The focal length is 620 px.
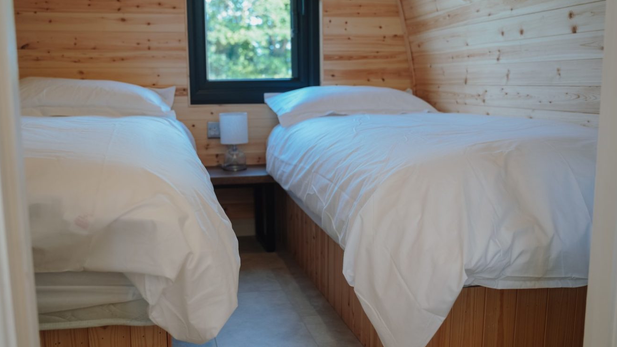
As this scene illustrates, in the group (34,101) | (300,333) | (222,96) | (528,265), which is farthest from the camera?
(222,96)

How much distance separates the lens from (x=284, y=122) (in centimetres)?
319

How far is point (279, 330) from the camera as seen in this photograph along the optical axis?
2.25 meters

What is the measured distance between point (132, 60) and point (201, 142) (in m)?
0.58

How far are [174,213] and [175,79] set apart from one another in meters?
2.26

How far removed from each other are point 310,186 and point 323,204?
0.23m

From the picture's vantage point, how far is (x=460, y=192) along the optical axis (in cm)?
155

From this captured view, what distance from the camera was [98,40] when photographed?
11.0ft

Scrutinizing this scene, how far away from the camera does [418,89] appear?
375 cm

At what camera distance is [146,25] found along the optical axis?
11.1ft

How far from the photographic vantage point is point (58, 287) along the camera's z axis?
1.38 metres

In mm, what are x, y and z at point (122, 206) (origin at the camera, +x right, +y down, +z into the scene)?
(-396, 71, 1325)

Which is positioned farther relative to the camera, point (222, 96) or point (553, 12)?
point (222, 96)

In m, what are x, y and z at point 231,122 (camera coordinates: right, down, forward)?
(-0.42, -0.27, 3.35)

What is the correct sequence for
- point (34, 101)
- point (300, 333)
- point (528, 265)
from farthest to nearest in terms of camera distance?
1. point (34, 101)
2. point (300, 333)
3. point (528, 265)

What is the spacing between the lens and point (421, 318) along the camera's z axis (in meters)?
1.48

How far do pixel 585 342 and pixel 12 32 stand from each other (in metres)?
0.98

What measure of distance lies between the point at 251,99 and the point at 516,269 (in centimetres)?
232

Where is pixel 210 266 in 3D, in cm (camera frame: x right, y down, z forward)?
(-21, 20, 134)

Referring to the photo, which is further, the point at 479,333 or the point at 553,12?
the point at 553,12

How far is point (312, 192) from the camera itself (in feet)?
7.58

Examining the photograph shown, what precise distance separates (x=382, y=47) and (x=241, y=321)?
2.03 metres

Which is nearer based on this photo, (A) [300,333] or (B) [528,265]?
(B) [528,265]
